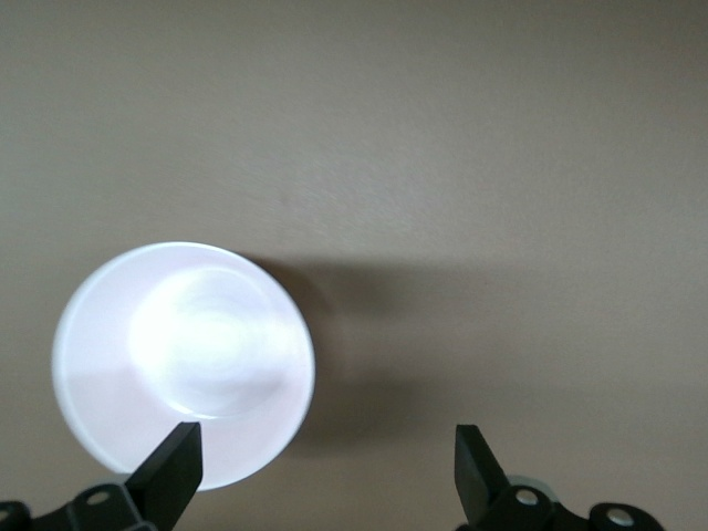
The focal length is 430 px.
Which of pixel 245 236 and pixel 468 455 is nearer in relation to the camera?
pixel 468 455

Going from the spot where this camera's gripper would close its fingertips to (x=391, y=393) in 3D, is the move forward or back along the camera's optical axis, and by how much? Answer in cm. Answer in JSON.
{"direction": "forward", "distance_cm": 8.3}

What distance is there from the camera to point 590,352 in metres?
0.248

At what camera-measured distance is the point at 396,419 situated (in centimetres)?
24.8

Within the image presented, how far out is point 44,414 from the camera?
244mm

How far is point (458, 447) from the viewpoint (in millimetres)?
142

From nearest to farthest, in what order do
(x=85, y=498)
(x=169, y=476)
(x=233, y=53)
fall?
(x=85, y=498), (x=169, y=476), (x=233, y=53)

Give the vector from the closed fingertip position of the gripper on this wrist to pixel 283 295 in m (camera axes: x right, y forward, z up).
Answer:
(-0.028, 0.060, 0.049)

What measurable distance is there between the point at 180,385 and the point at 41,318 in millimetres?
87

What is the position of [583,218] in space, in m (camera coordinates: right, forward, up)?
(0.129, 0.243, 0.030)

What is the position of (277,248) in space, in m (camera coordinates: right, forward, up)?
(-0.045, 0.241, 0.012)

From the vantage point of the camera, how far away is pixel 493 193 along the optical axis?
0.791ft

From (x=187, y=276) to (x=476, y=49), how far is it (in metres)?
0.202

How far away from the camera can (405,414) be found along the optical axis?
24.8 cm

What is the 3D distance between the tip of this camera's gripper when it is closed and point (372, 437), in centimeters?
9.3

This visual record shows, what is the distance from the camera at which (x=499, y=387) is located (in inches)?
9.77

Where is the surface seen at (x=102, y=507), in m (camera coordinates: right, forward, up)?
(-0.060, 0.099, -0.055)

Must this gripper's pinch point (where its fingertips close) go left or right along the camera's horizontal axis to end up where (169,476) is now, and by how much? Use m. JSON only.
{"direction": "left", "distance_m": 0.044}

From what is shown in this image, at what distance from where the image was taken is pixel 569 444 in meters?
0.251

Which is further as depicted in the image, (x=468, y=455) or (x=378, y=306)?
(x=378, y=306)

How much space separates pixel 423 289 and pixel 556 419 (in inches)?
4.38

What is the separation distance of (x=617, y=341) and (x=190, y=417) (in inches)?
9.83

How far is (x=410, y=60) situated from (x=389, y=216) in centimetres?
8.7

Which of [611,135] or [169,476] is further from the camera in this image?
[611,135]

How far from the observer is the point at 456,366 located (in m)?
0.247

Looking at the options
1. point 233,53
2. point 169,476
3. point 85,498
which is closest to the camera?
point 85,498

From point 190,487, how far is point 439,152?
7.76 inches
